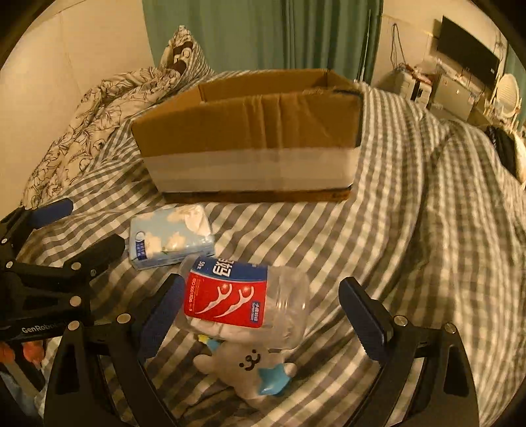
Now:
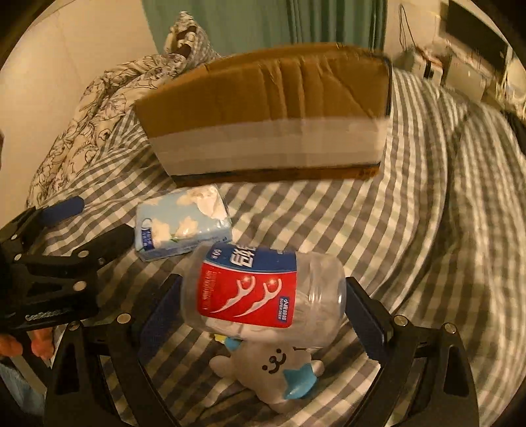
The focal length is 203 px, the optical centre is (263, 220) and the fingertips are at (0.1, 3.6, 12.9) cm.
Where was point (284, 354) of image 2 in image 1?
[259, 354]
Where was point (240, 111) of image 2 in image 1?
[225, 140]
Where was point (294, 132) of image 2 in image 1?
[272, 160]
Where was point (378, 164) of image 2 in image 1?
[349, 188]
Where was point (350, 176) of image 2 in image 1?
[323, 199]
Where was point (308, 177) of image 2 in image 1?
[285, 199]
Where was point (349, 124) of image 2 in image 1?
[321, 153]
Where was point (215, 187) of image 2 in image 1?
[201, 206]
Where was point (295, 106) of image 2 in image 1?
[273, 137]
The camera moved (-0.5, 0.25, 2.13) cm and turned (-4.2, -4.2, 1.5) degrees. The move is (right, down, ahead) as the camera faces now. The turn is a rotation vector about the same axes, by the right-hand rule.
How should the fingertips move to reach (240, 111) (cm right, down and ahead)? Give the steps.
Match in image 1: (225, 140)
Lens distortion: too large to triangulate
Depth ≈ 13.1 cm
Right of the camera ≈ -1.6 cm
Down from the camera ≈ -7.8 cm
Offset = (right, down, depth) - fingertips = (-1.6, -7.8, 13.1) - (0.1, 3.6, 12.9) = (-1.7, -11.4, 0.2) cm
Between the fingers? no
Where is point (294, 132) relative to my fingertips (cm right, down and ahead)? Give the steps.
Match in image 1: (272, 160)
Lens distortion: too large to triangulate
Depth ≈ 13.9 cm
Right of the camera ≈ 2.3 cm
Down from the camera ≈ -6.5 cm
Offset = (right, down, depth) - fingertips = (2.3, -6.5, 13.9) - (0.1, 3.6, 12.9) = (2.2, -10.1, 1.0) cm
Between the fingers? no
